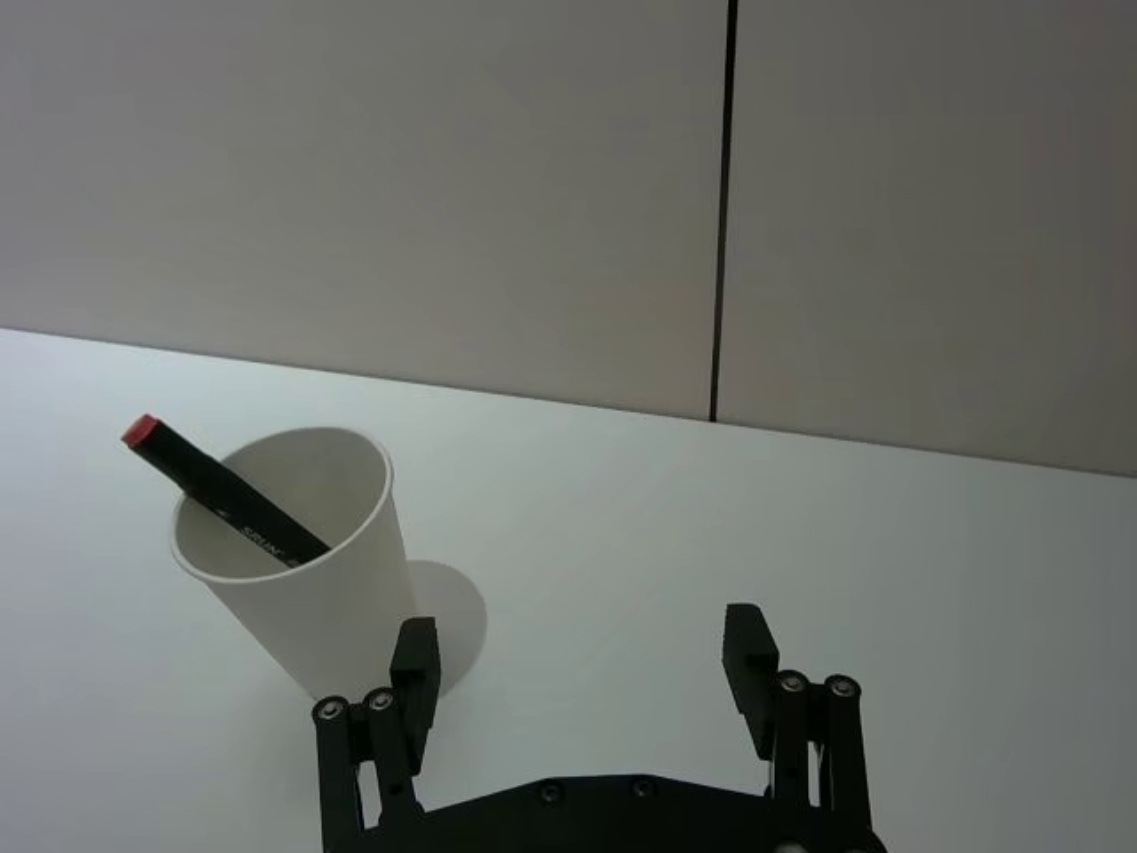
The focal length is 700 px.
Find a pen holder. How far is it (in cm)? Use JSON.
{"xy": [329, 613], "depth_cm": 27.2}
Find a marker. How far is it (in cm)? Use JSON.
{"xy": [203, 478], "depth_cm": 28.0}
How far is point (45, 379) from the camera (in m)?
0.571
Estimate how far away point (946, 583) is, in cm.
36.6
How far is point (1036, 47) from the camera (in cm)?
28.7
